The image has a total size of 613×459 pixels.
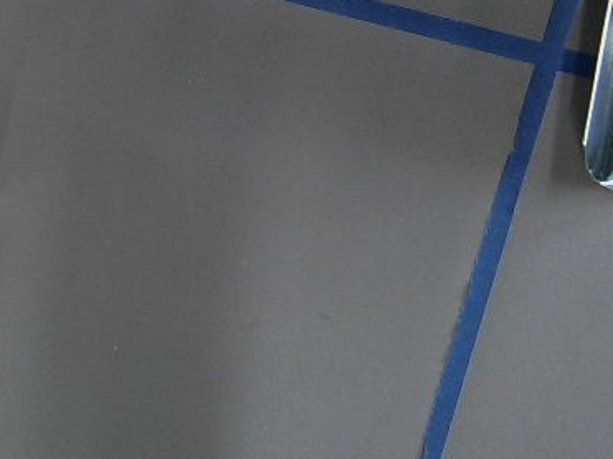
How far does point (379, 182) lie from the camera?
35.1 cm

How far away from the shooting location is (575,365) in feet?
1.19

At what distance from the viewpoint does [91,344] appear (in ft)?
1.17

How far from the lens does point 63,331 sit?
13.96 inches

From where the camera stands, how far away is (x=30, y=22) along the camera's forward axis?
33.8cm

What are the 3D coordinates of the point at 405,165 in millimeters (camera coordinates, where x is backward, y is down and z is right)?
(-351, -29, 44)

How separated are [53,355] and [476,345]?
0.644ft

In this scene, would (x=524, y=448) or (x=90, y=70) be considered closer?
(x=90, y=70)

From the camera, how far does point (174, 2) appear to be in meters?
0.34

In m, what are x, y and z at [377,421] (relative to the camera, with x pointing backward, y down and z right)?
(-0.363, 0.088, 0.032)

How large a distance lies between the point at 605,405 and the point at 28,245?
0.899 ft

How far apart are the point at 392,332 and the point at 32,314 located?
0.17m

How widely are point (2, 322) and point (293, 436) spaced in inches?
5.79

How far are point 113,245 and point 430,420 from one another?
0.548 feet

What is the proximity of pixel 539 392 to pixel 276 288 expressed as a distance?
12.8 centimetres

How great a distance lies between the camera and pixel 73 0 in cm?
33.8

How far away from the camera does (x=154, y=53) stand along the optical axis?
1.121ft

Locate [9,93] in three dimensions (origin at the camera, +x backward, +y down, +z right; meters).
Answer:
(-0.341, -0.063, -0.138)

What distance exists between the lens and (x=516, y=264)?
357mm

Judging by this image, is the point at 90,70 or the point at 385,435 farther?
the point at 385,435
